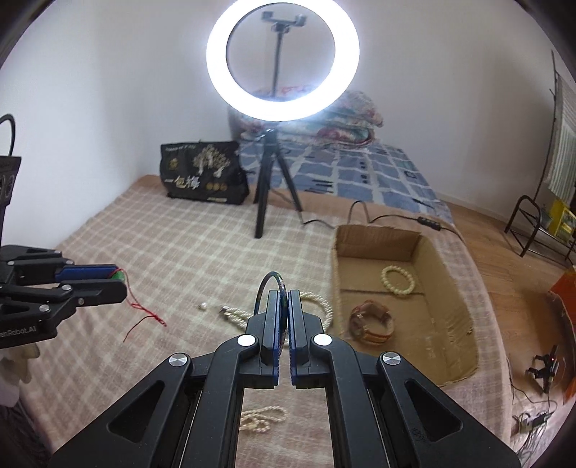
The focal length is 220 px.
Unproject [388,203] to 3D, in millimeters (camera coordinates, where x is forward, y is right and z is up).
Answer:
(578, 301, 103)

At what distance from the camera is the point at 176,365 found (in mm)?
61

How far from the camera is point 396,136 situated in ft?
4.20

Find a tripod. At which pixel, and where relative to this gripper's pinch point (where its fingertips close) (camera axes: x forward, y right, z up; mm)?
(262, 193), offset (275, -39, 122)

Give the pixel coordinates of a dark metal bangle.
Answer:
[270,284]

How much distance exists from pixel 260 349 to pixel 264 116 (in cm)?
36.8

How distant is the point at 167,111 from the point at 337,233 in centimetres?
74.4

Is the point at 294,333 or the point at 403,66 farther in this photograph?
the point at 403,66

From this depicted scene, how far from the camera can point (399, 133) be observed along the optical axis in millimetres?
1259

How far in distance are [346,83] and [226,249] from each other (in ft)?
1.11

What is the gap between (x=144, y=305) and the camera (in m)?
0.27

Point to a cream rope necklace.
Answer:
(316, 305)

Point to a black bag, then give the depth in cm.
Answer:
[206, 176], 48.5 cm

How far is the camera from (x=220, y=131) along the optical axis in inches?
39.75

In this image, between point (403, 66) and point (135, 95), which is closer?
point (135, 95)

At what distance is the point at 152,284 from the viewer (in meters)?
0.30

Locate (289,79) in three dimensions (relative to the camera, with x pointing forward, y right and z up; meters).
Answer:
(0.318, 0.011, 0.283)

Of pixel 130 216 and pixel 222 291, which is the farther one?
pixel 130 216

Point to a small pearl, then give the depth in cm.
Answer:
(202, 306), 27.9 cm

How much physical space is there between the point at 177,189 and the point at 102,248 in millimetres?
246

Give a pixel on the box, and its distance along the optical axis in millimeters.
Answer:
(457, 324), 207 millimeters

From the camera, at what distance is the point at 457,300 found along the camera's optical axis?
0.721 ft

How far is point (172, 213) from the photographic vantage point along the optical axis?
1.549ft
